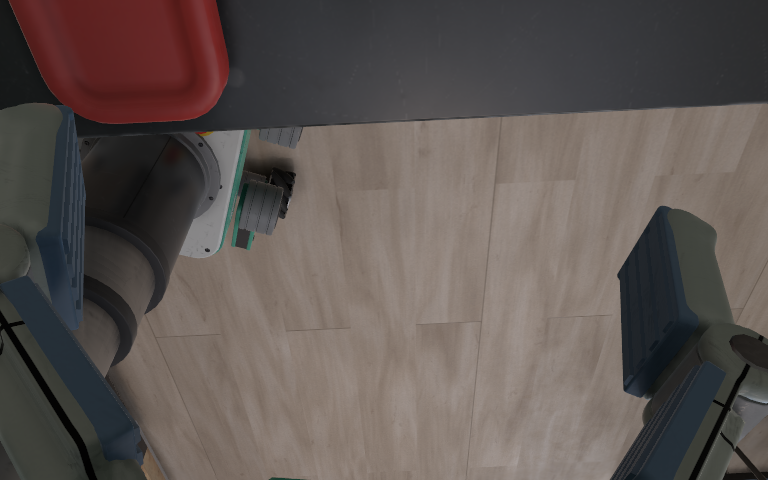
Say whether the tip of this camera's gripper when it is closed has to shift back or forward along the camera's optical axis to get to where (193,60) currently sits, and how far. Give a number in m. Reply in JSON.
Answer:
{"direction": "forward", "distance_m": 0.168}

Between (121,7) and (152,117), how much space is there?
0.191 feet

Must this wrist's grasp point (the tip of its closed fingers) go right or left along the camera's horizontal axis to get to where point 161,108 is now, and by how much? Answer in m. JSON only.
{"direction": "left", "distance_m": 0.123}

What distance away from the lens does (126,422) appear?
61 mm

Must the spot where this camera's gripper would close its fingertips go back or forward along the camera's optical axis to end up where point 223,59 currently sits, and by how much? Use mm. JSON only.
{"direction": "forward", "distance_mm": 172}

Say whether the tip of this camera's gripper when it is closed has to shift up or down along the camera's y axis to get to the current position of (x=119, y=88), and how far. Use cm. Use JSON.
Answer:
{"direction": "up", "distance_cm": 7.4}

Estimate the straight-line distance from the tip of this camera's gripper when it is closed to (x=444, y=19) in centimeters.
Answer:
21.8

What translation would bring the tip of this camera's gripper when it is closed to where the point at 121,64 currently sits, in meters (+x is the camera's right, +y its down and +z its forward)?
(-0.139, -0.085, 0.170)

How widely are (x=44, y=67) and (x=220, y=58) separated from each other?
9.3 centimetres

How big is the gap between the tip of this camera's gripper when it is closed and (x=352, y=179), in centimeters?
119.1

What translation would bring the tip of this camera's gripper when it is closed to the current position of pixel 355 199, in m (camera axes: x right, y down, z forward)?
(-0.068, -0.089, 1.216)

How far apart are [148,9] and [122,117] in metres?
0.064

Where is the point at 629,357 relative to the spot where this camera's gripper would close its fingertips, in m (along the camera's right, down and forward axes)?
(0.051, 0.033, -0.015)

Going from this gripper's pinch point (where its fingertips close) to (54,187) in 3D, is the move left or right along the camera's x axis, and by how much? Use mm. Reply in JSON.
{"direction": "left", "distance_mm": 52}

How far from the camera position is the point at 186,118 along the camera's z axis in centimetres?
31.3

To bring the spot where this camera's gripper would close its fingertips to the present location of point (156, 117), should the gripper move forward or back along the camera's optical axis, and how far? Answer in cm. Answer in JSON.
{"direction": "forward", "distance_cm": 18.5}

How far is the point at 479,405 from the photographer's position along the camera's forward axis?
1.877 m

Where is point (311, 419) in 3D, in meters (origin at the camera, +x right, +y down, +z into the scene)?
(-0.249, 0.617, 1.899)

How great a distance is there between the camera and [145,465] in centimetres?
192.9

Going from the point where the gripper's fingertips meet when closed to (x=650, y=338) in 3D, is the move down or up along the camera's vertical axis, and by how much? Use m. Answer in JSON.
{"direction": "down", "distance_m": 0.028}
